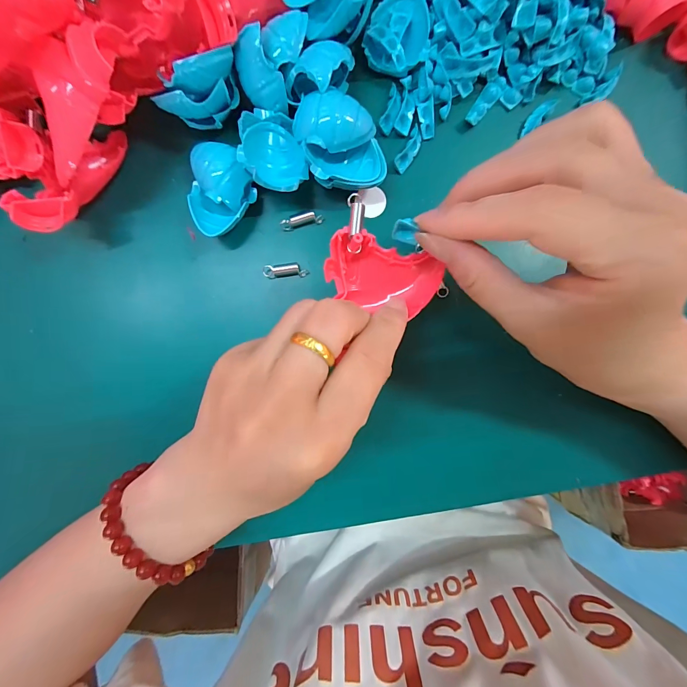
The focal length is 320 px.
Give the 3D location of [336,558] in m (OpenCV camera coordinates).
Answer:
(-0.006, 0.183, 0.276)

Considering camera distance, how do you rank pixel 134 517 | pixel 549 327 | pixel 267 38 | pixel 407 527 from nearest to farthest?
1. pixel 549 327
2. pixel 134 517
3. pixel 267 38
4. pixel 407 527

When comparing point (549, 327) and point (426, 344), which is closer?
point (549, 327)

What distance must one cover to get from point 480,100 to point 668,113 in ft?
0.403

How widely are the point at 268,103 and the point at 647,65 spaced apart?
239mm

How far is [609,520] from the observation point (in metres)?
0.615

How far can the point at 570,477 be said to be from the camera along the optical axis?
0.219 meters

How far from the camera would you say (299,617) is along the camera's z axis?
229 millimetres

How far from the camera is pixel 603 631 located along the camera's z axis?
0.177 m

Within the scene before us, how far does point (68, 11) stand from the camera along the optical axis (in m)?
0.144

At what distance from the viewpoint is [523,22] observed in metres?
0.185

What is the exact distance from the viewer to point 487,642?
0.613ft

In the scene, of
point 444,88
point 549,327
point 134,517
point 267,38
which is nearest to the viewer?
point 549,327

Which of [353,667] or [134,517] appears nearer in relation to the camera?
[134,517]

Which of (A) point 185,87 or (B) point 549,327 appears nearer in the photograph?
(B) point 549,327

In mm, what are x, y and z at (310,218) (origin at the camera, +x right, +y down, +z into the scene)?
(-21, -79, 206)

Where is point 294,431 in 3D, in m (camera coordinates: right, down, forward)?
(-0.017, 0.030, 0.110)

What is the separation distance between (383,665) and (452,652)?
1.61 inches

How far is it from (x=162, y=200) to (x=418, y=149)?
6.63 inches

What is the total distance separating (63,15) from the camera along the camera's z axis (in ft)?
0.469

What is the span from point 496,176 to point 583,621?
0.797 ft

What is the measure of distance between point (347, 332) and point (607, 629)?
0.724 ft

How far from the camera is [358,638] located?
0.654 feet
